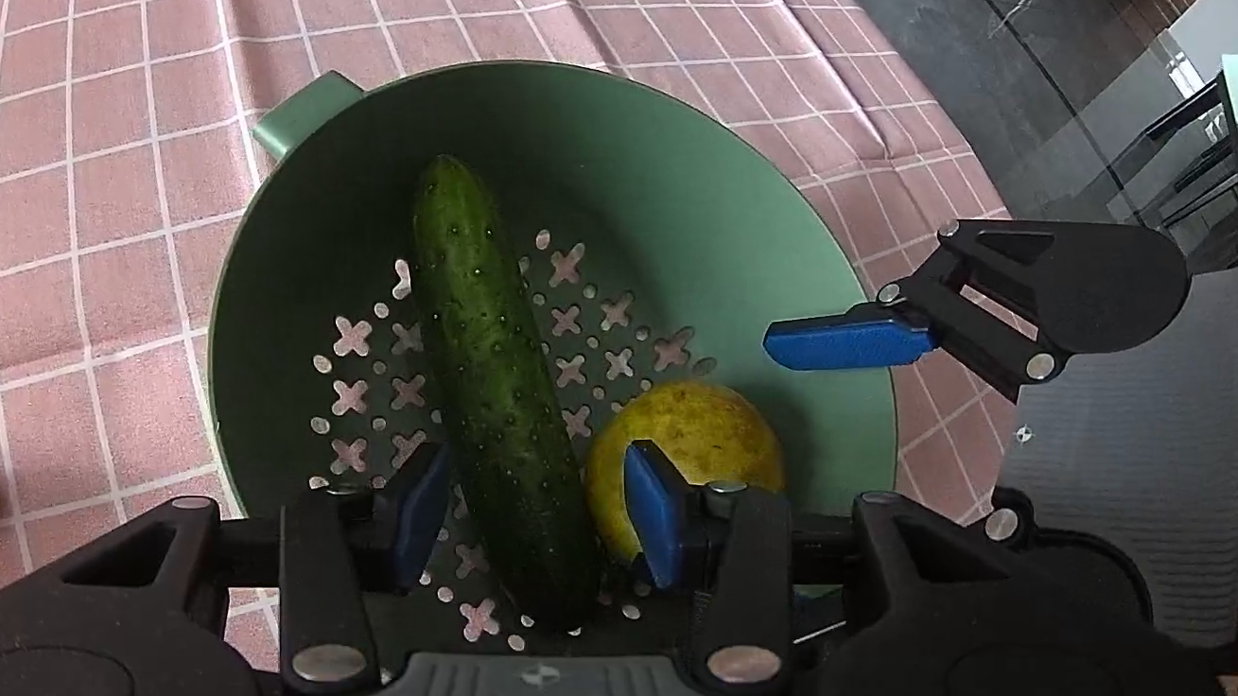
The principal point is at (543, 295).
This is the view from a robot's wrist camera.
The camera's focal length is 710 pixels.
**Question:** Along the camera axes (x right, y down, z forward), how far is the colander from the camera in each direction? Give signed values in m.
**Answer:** (0.046, -0.018, 0.259)

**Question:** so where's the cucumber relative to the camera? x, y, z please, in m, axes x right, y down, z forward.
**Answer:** (-0.005, 0.055, 0.196)

